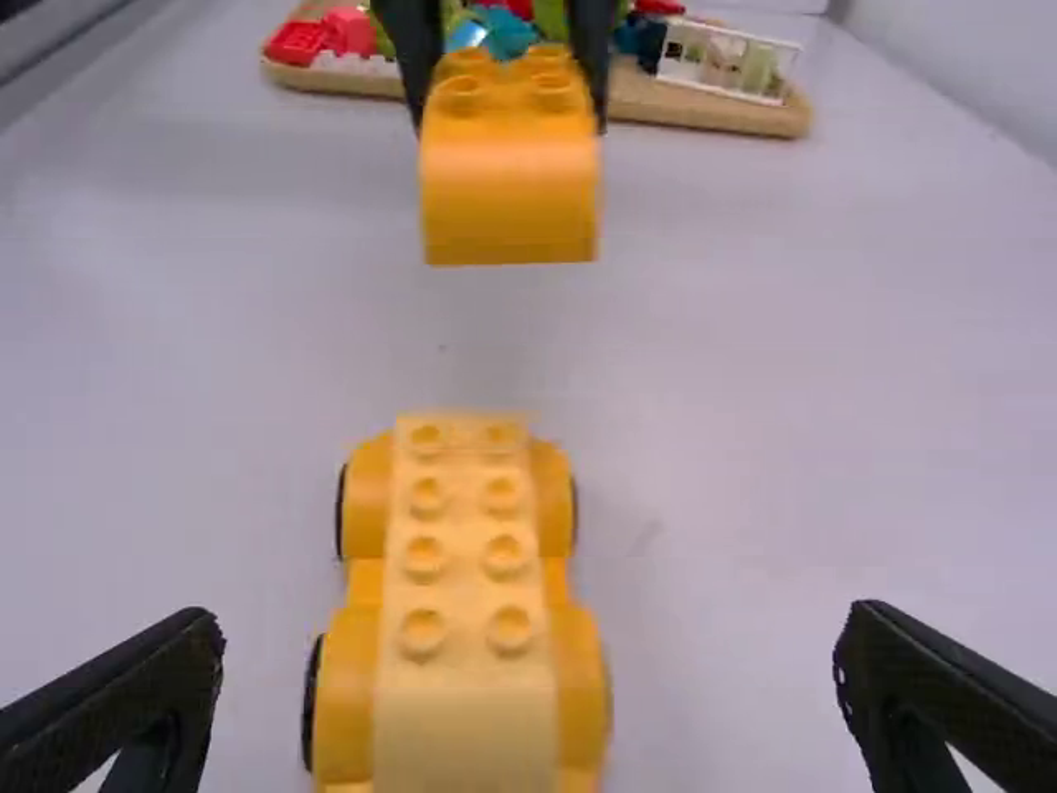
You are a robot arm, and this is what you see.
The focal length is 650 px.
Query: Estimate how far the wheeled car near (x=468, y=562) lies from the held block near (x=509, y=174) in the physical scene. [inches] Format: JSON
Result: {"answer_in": 3.0}
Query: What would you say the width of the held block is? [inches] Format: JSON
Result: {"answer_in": 1.3}
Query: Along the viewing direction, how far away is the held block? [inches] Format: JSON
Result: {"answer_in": 4.6}
